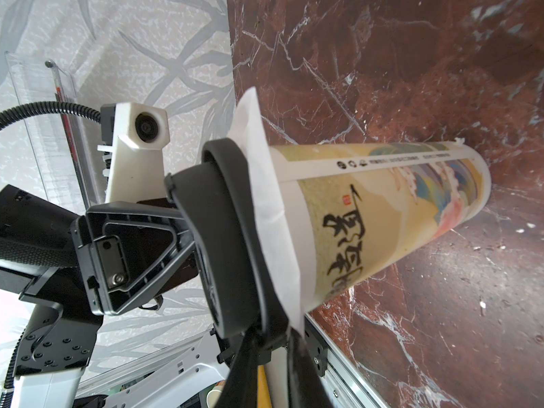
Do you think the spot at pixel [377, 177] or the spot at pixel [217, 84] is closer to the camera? the spot at pixel [377, 177]
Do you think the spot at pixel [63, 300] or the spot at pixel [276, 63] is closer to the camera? the spot at pixel [63, 300]
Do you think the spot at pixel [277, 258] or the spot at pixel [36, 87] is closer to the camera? the spot at pixel [277, 258]
